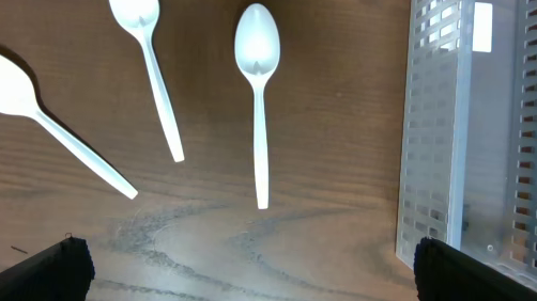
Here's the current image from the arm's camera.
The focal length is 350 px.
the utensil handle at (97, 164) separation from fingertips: 22.3 cm
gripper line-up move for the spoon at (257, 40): 0.7 cm right, 1.7 cm up
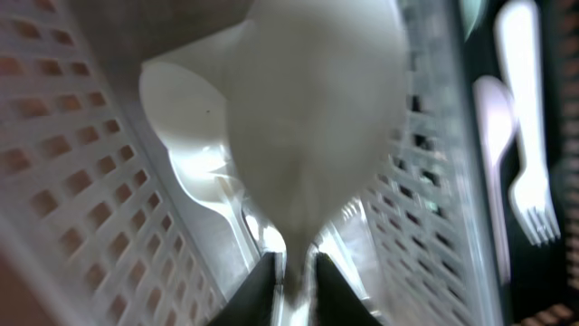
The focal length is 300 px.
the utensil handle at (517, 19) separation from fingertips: 19.0 cm
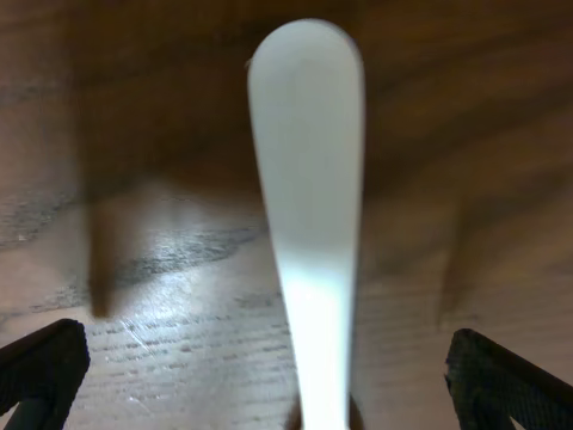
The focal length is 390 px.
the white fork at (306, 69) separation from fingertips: 6.7 cm
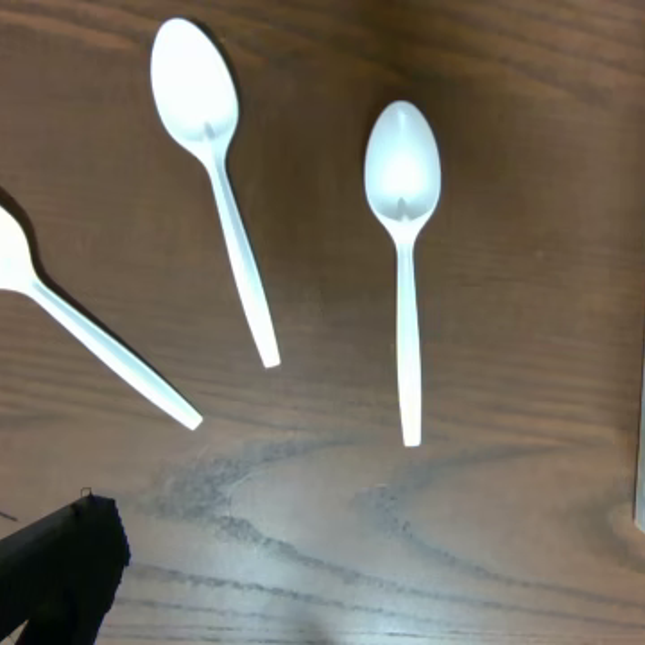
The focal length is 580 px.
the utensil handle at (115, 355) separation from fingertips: 22.7 cm
